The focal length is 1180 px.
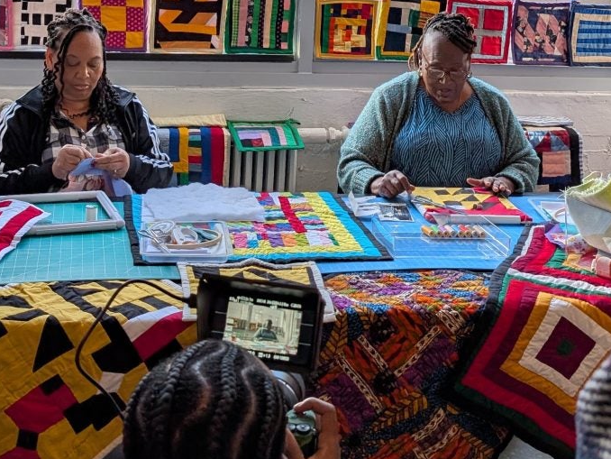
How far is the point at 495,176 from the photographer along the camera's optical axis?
13.4 feet

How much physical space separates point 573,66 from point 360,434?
330cm

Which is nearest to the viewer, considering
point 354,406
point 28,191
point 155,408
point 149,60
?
point 155,408

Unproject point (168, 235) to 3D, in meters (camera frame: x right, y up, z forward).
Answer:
(-0.34, -0.02, 2.90)

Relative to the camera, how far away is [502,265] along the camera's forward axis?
2.84m

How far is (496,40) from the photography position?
529 cm

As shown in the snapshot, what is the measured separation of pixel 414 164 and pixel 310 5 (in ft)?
4.17

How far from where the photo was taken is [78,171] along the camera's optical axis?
3.53 metres

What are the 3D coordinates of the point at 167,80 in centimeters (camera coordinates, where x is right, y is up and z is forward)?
(-58, 62, 500)

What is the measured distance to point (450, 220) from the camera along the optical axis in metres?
3.30

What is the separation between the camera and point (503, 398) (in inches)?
103

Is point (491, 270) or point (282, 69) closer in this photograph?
point (491, 270)

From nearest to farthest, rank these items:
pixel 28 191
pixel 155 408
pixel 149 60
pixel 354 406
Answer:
pixel 155 408 < pixel 354 406 < pixel 28 191 < pixel 149 60

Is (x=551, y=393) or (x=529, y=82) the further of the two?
(x=529, y=82)

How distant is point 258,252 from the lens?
9.46ft

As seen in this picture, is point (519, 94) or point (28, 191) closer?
point (28, 191)

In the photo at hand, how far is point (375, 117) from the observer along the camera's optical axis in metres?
4.25

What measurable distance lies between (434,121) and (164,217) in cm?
145

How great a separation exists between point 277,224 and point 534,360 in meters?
0.88

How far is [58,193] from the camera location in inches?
132

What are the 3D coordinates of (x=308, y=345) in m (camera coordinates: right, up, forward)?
(0.01, -0.20, 2.04)

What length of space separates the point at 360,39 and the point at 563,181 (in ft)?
3.53

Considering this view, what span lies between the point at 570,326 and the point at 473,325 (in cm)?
21
